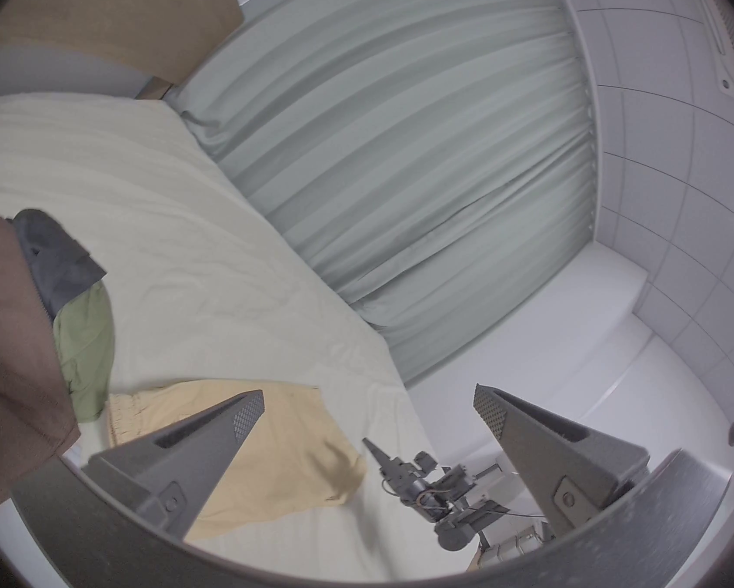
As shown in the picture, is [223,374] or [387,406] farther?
[387,406]

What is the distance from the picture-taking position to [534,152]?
113.9 centimetres

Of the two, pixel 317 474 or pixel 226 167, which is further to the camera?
pixel 226 167

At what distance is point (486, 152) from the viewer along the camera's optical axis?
1.07 m

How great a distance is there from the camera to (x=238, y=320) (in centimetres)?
45.7

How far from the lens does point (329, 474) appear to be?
1.192ft

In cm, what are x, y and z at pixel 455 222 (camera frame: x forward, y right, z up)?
(127.5, 53.9, 42.7)

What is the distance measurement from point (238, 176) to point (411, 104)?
0.89 meters

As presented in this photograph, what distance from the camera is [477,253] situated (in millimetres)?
1490

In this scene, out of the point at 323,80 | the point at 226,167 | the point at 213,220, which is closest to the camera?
the point at 213,220

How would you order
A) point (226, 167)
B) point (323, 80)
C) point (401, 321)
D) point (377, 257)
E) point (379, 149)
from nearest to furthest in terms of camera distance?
1. point (323, 80)
2. point (226, 167)
3. point (379, 149)
4. point (377, 257)
5. point (401, 321)

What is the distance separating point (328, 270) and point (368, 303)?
376 millimetres

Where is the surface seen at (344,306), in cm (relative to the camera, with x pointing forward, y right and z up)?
(135.8, -13.5, -7.6)

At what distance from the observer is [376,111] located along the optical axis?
837 millimetres

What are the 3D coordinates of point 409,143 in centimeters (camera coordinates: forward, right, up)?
(96.9, 21.4, 74.0)

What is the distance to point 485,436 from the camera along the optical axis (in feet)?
5.75

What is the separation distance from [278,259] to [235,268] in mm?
328

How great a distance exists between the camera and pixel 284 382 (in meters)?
0.46

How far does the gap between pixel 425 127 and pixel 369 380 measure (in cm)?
123.2

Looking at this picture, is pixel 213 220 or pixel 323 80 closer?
pixel 213 220

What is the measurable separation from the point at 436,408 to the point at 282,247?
6.489 ft

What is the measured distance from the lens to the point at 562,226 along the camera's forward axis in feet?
5.20

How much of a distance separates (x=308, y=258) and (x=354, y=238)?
275 millimetres
